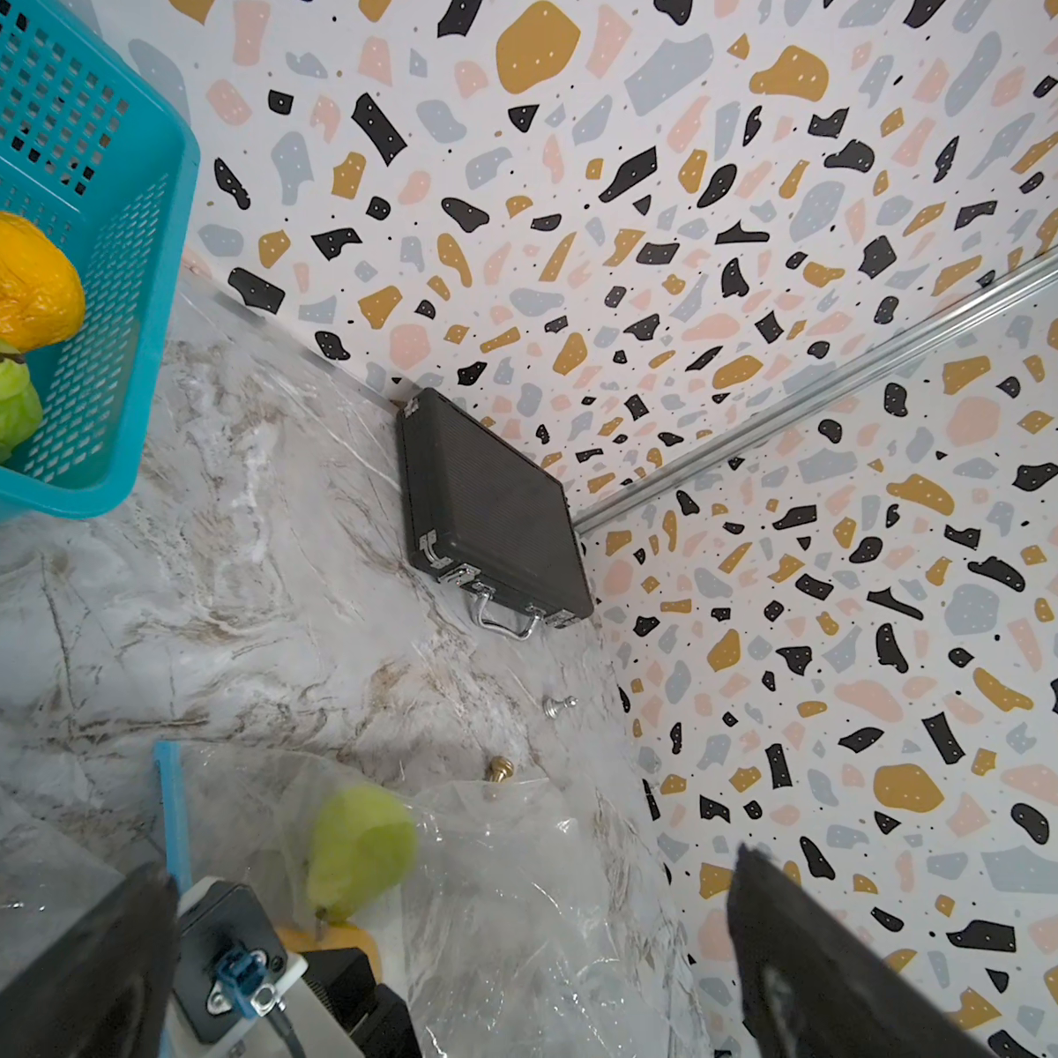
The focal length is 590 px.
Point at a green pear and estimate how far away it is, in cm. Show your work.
Pixel: (358, 847)
Opposite edges: (309, 847), (413, 866)
Apparent size = √((413 − 309)² + (866 − 847)²) = 106 px
True size ≈ 6.8 cm
Distance = focal length × true size / apparent size = 590 × 6.8 / 106 = 37.8 cm
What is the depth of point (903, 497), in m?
0.788
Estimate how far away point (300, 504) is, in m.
0.539
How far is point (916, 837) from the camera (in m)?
0.692
